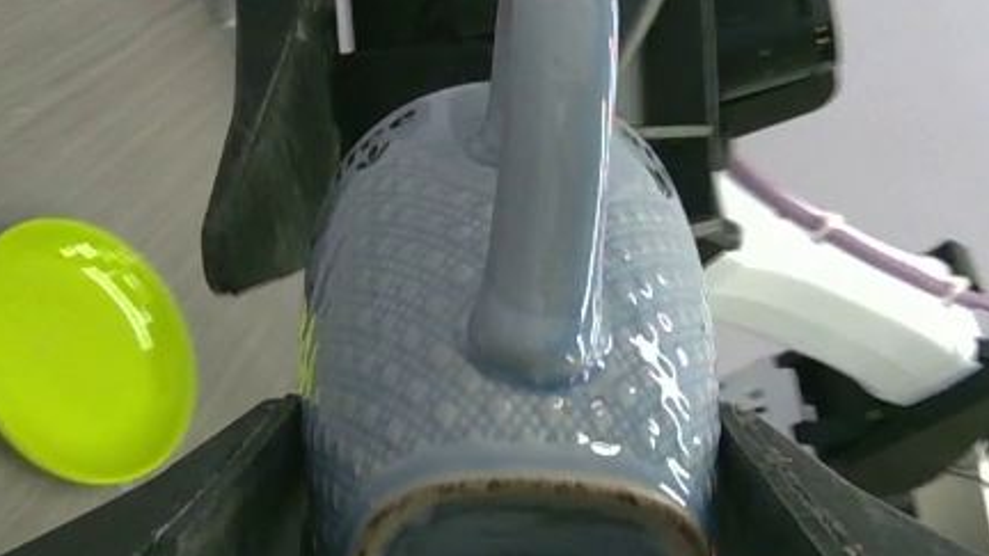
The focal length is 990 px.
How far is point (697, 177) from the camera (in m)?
0.235
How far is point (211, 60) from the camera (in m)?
0.768
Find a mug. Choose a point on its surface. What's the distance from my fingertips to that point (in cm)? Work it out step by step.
Where the fingertips would meet: pixel (496, 410), depth ≈ 14.9 cm
Mug: pixel (509, 332), depth ≈ 11.8 cm
Ahead = object depth − fingertip depth = 11.8 − 14.9 = -3.1 cm
Right of the fingertips ≈ 0.2 cm
Down from the fingertips ≈ -1.3 cm
Straight-line distance = √(ahead² + right² + down²) = √((-3.1)² + 0.2² + (-1.3)²) = 3.4 cm
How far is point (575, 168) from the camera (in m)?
0.123
